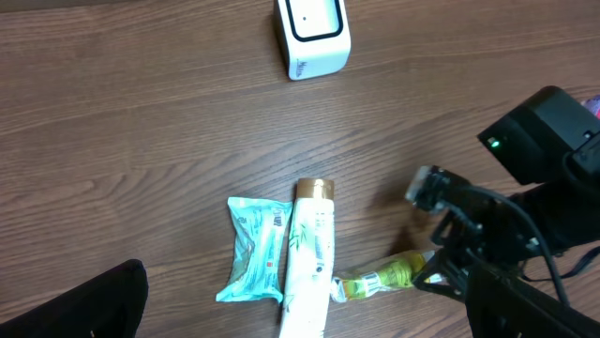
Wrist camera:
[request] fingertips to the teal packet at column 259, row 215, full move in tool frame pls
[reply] Left: 0.053 m, down: 0.146 m, forward: 0.246 m
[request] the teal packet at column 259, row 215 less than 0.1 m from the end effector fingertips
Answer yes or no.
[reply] No
